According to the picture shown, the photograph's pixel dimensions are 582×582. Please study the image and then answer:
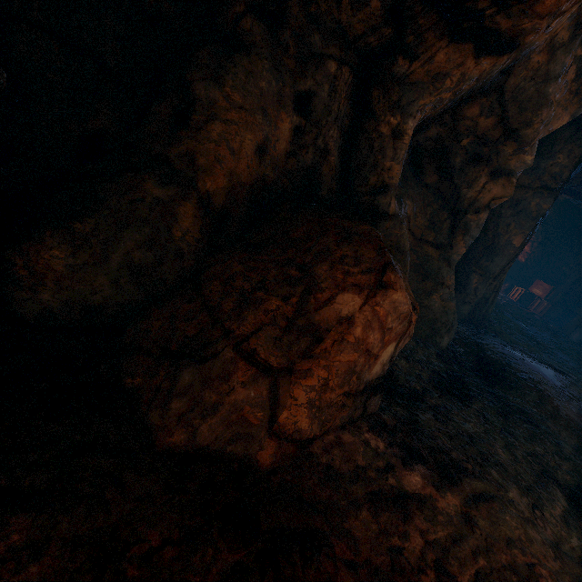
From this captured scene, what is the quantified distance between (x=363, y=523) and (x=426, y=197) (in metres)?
4.24

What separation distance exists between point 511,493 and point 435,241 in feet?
10.9

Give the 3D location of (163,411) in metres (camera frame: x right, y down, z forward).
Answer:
(-0.73, 0.69, 1.67)

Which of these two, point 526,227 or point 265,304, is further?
point 526,227

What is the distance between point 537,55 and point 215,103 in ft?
10.8

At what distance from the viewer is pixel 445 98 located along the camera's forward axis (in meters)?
3.13

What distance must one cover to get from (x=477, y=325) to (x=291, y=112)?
642 cm

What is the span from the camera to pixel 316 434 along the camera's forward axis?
2025mm

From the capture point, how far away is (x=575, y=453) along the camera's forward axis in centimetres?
331

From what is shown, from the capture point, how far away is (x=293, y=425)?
185 centimetres

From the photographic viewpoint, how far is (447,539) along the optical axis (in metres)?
1.76

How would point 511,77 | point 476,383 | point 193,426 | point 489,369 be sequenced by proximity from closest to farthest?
point 193,426 < point 511,77 < point 476,383 < point 489,369

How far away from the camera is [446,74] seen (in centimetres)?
281

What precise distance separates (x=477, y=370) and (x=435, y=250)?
1982mm

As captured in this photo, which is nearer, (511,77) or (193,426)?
(193,426)

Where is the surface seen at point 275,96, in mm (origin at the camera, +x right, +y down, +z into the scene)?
(-142, -1843, 2762)

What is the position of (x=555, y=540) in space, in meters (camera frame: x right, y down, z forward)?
(1.93, 1.82, 2.13)

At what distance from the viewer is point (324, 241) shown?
2273mm

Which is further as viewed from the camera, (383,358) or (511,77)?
(511,77)

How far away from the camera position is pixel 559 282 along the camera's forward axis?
13.4 meters

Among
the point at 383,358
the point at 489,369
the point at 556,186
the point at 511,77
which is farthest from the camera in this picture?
the point at 556,186

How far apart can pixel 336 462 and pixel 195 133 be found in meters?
2.65

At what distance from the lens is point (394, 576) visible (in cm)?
150
